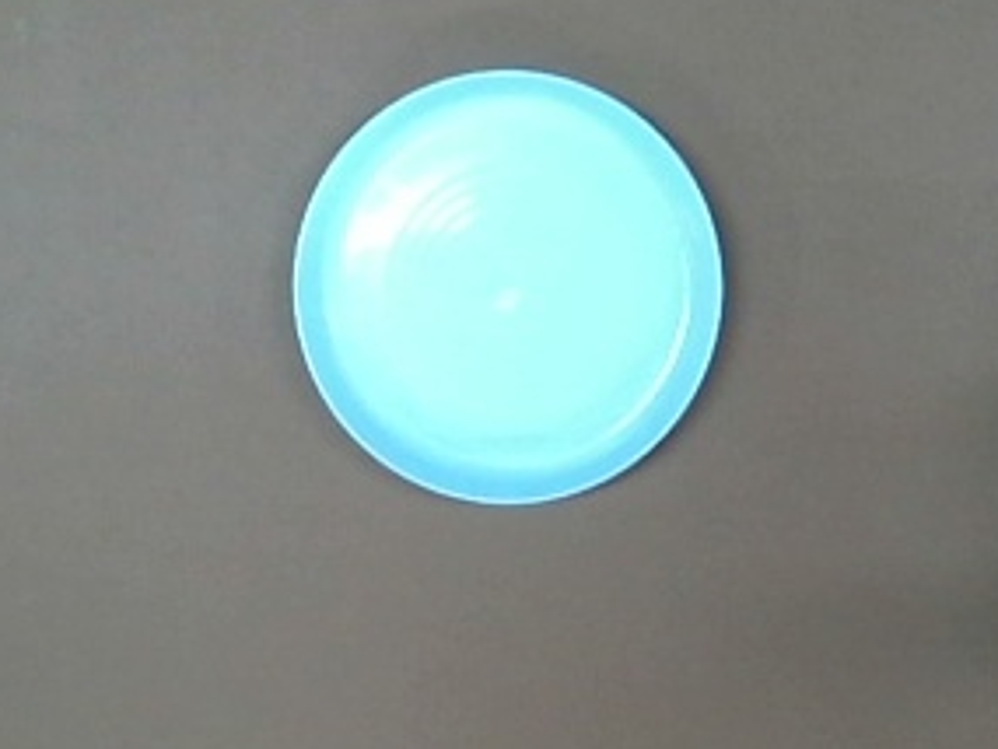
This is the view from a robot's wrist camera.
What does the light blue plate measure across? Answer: 18.4 cm
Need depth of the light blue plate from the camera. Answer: 59.3 cm
